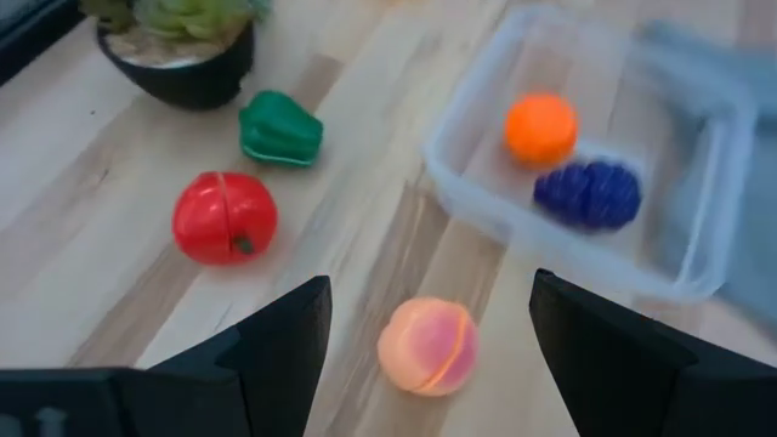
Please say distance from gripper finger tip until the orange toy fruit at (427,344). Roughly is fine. approx 0.10 m
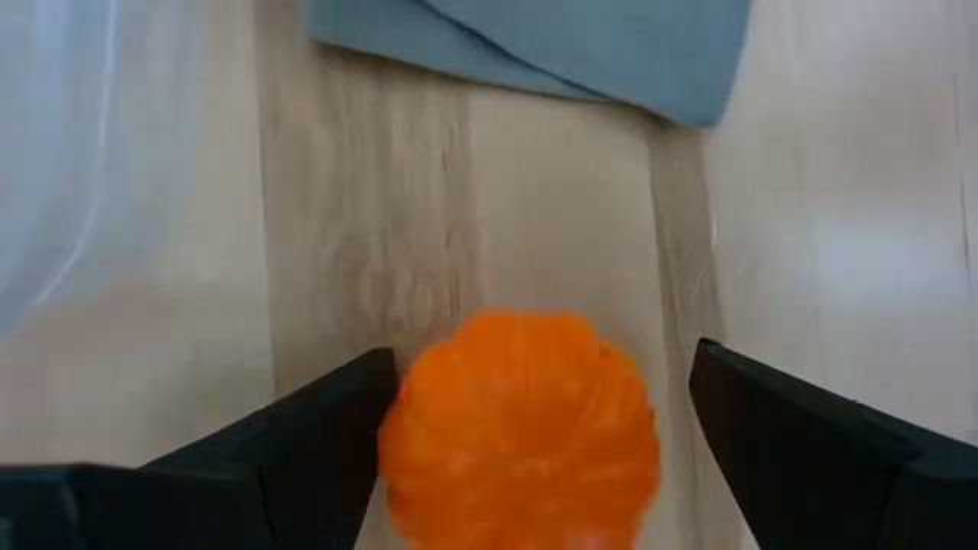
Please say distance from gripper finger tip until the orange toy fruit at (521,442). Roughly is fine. approx 0.03 m
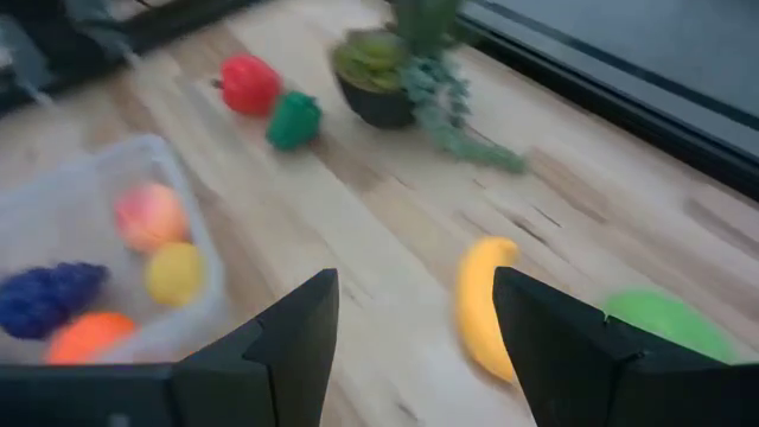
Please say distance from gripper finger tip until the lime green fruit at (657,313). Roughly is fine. approx 0.17 m
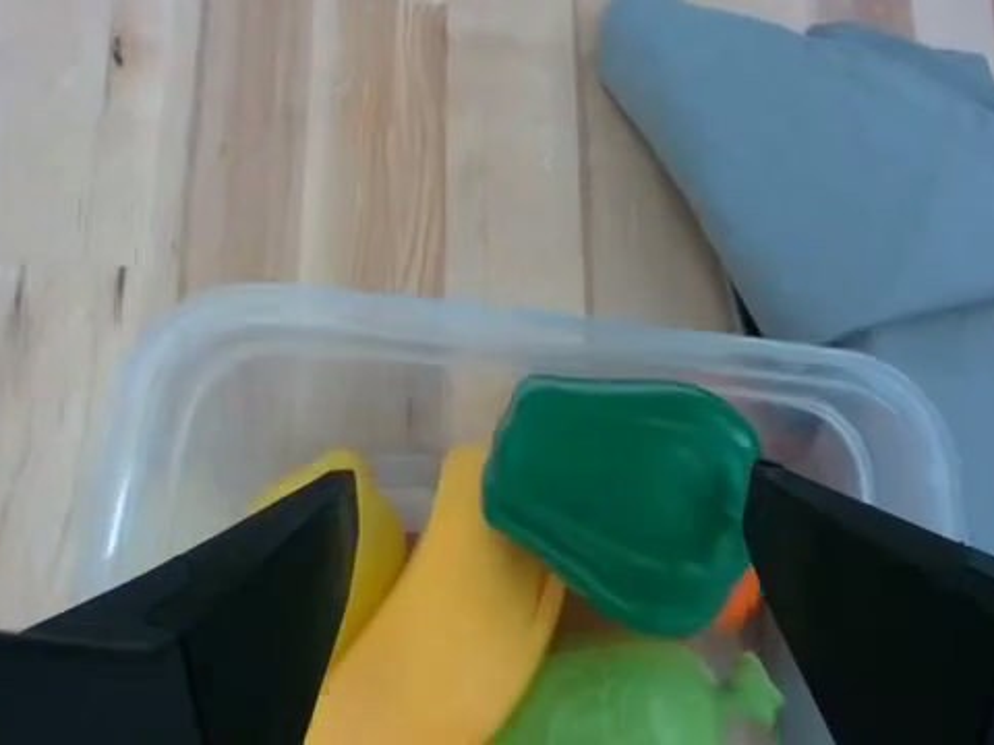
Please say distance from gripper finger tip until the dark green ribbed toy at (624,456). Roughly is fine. approx 0.02 m
